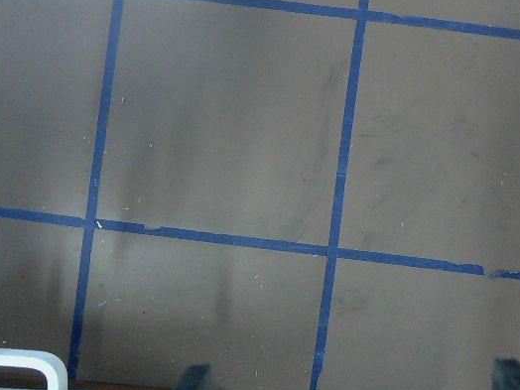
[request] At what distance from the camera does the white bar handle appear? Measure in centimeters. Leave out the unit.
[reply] 33.1
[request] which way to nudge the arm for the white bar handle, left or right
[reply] left
